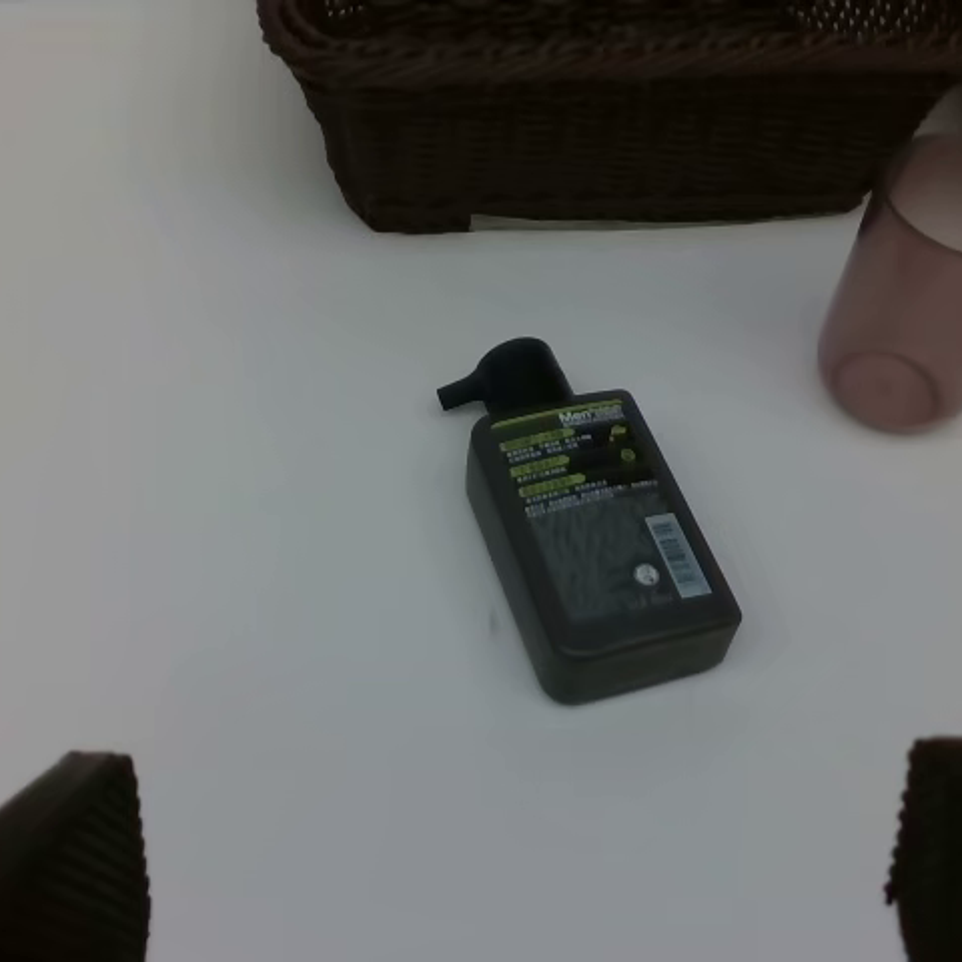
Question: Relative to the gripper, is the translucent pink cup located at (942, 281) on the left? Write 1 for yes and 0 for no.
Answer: 0

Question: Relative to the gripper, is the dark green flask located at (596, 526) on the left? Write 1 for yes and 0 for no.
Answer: 0

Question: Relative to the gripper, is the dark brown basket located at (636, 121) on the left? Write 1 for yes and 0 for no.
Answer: 0

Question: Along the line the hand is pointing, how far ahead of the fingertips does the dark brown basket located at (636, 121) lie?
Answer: 39.9 centimeters

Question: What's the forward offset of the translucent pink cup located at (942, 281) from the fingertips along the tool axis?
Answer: 30.2 centimeters

